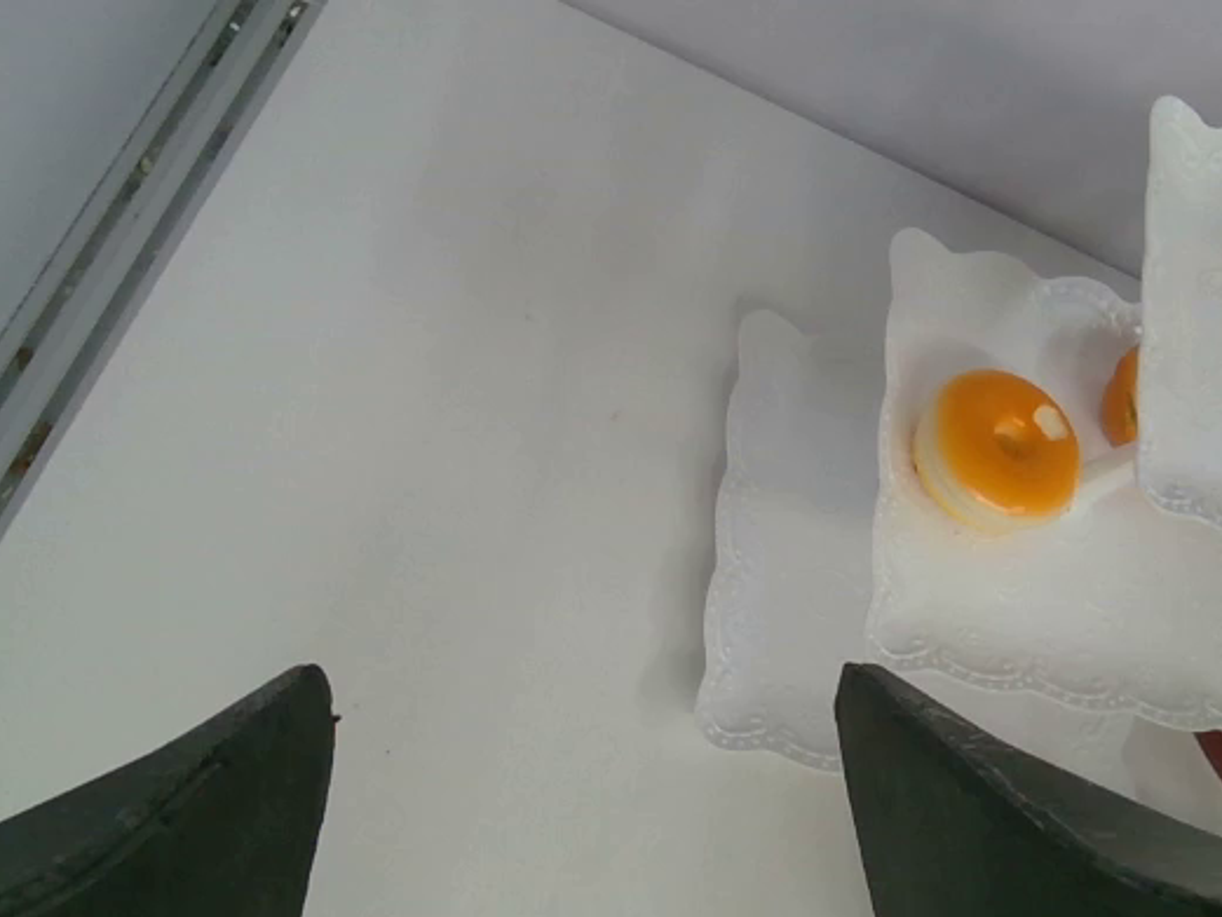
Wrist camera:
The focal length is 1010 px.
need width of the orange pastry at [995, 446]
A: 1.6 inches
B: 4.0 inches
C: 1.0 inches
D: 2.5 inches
D
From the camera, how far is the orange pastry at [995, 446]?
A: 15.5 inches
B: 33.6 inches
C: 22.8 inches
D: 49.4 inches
A
